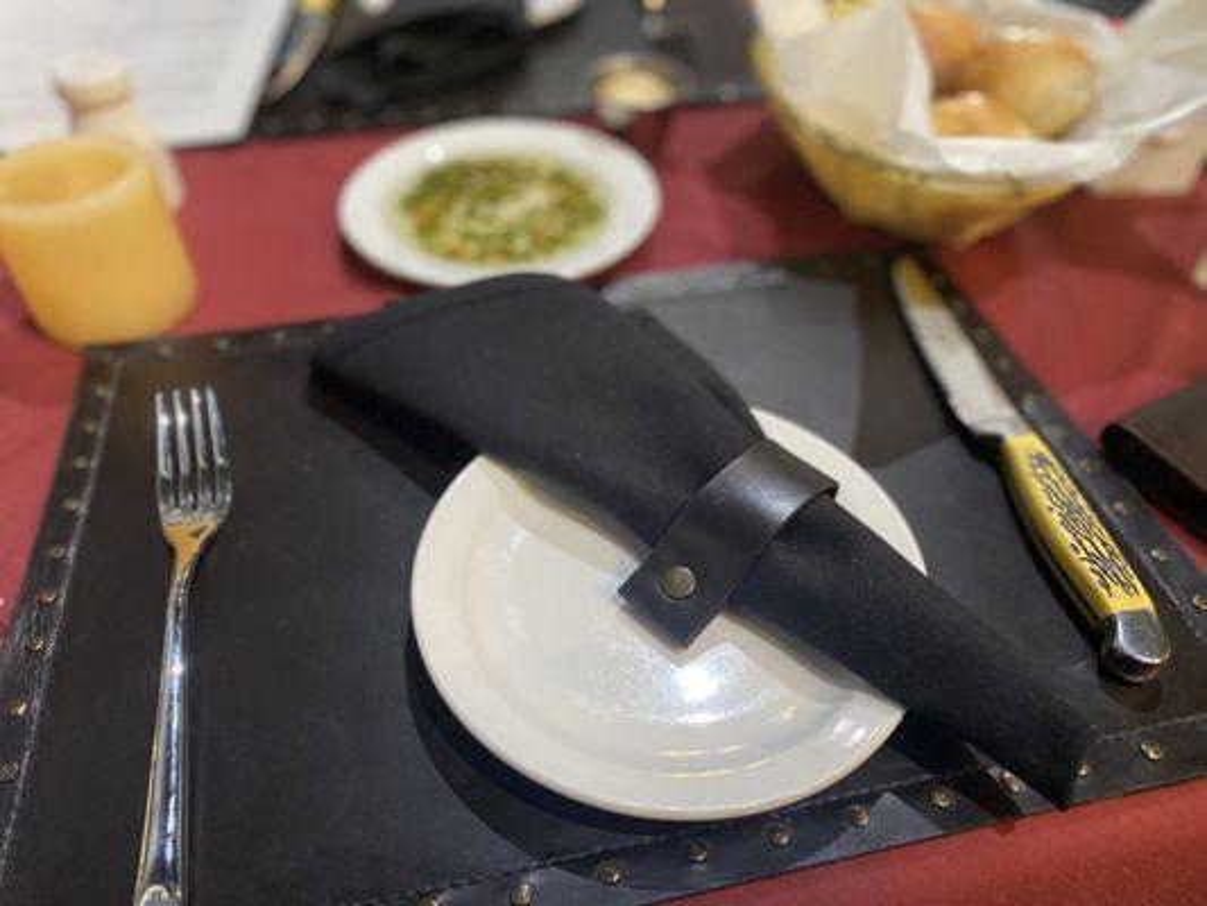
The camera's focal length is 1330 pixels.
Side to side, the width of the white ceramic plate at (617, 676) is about 0.175 meters.
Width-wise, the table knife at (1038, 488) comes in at 0.022 meters.
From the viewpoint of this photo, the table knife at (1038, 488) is 0.537 meters away.
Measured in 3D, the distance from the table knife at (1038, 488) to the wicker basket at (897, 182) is 0.173 meters.
